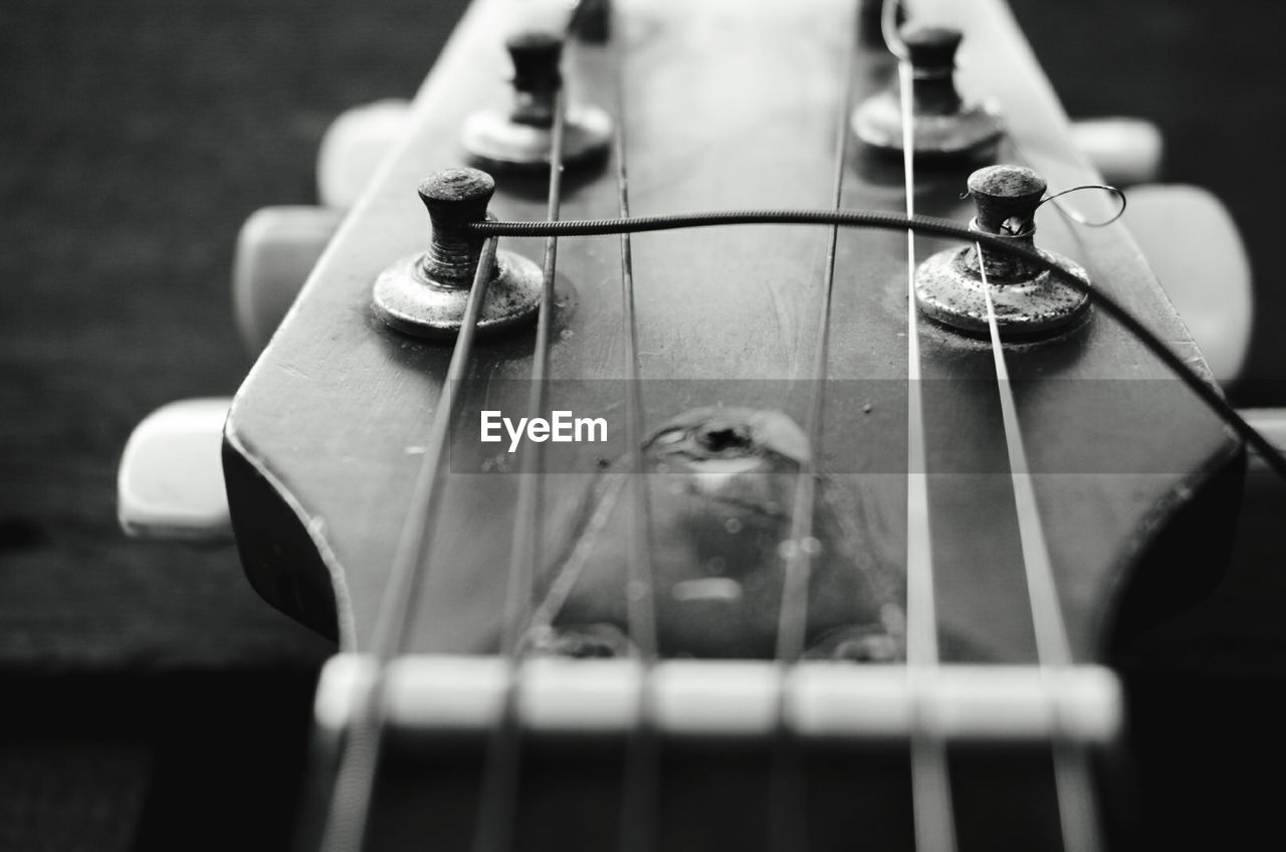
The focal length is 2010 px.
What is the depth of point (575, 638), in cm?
11.9
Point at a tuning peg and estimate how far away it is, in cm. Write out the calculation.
Location: (1002, 271)
Edges: (1000, 166), (1004, 335)
Span in pixels = √((1004 - 1000)² + (335 - 166)²) = 169 px
True span ≈ 1.2 cm
Distance = focal length · true span / span in pixels = 2010 · 1.2 / 169 = 14.3 cm
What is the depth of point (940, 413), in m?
0.136
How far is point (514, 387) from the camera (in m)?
0.139
